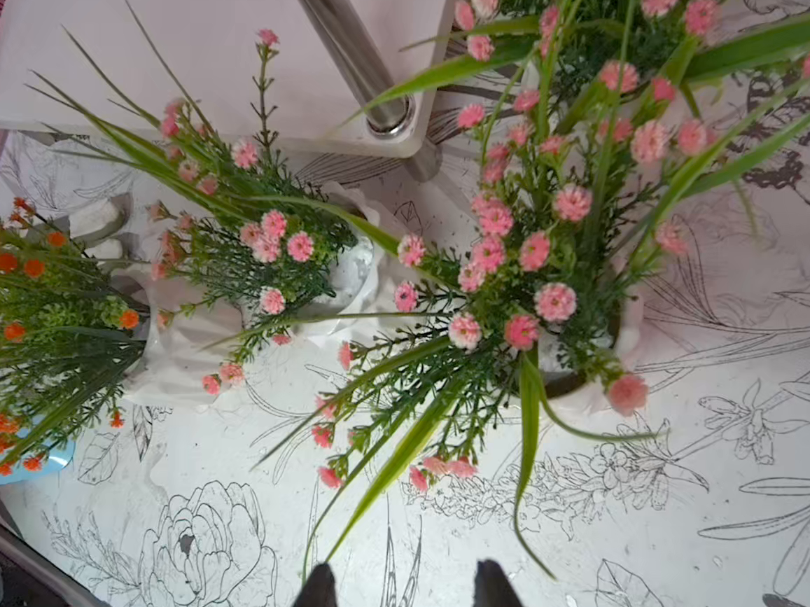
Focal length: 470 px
The distance between the lens and the pink plant at pixel [556, 300] is 5 inches.
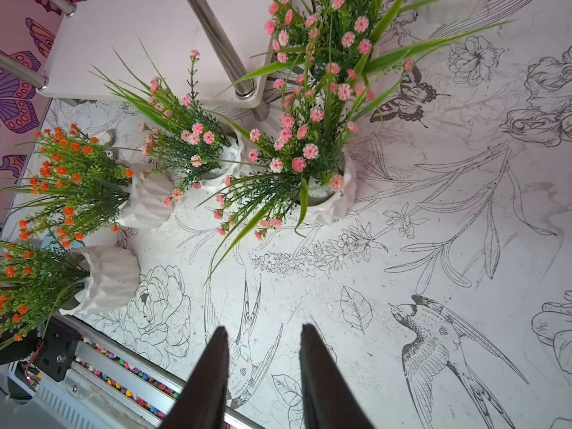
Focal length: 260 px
The distance between the lens and the pink plant at pixel [312, 149] is 8 inches.
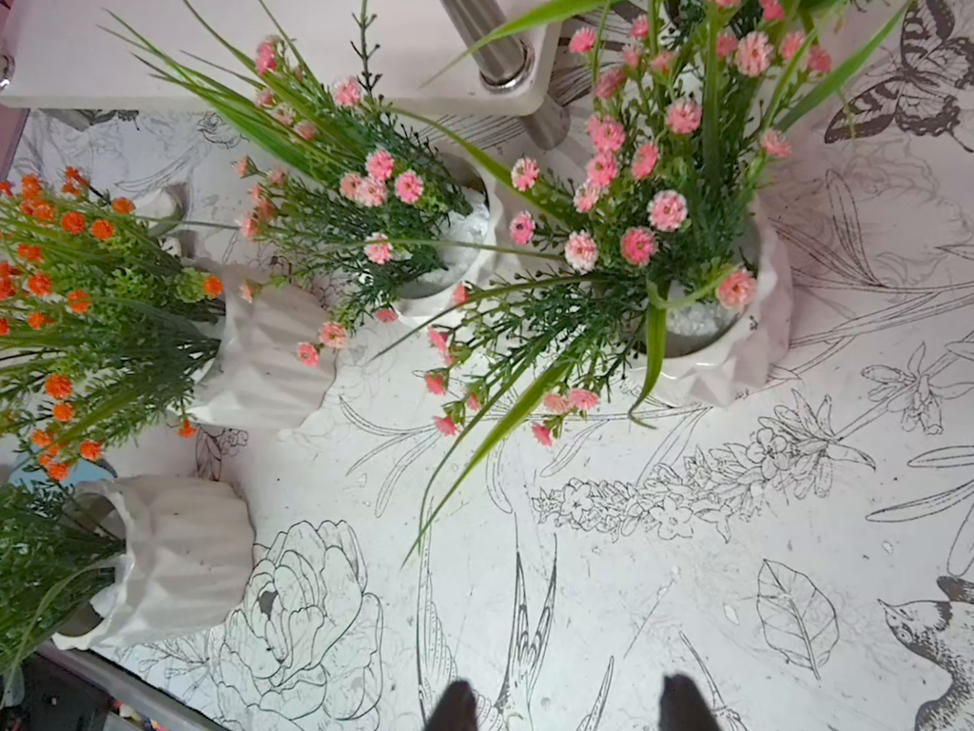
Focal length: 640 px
The distance between the lens and the white pot at pixel [185, 520] is 15 inches.
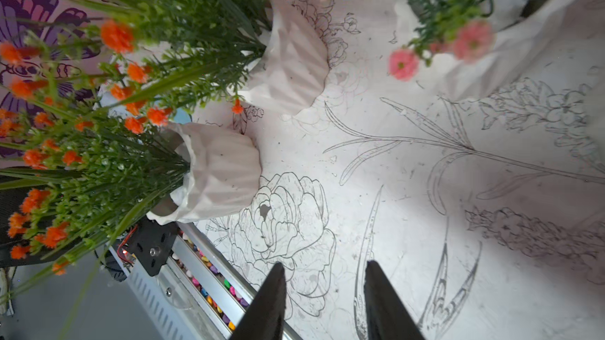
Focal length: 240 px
The distance between the lens and the white pot at pixel [219, 188] is 8 inches.
